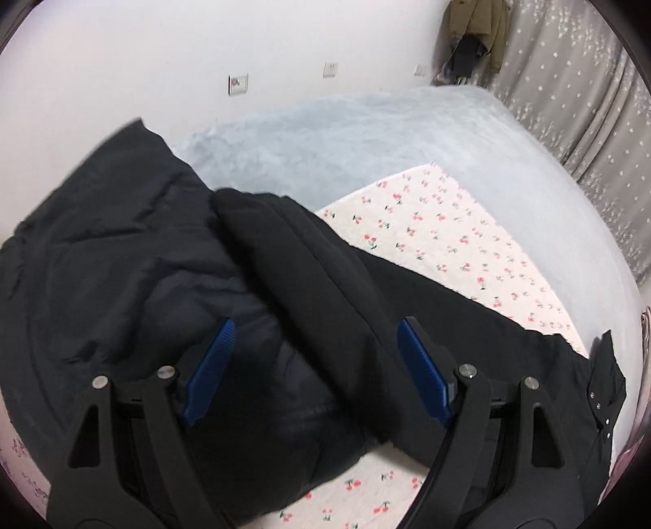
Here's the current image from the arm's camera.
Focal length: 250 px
Operator: Tell me: the point at 326,169 or the point at 135,146, which is nearer the camera?
Robot: the point at 135,146
Operator: If I'm looking through this camera, how far away is the point at 280,409 in centimetres?
Robot: 12.4 centimeters
Operator: How far is the point at 256,251 from where the picture was taken in centimetres?
Robot: 15.5 centimeters
Operator: distance from camera to the point at 242,174 in centimetres?
Robot: 30.1 centimeters
Operator: What's the distance to the point at 385,157 from the camera position in centimetres?
Robot: 38.0 centimeters
Operator: Looking at this photo, what's the depth of the point at 450,231 in centimetres?
Robot: 31.1 centimeters
Operator: Let me check the distance from the point at 280,409 to the point at 135,146. Measure in centimetres.
Robot: 21.8 centimeters
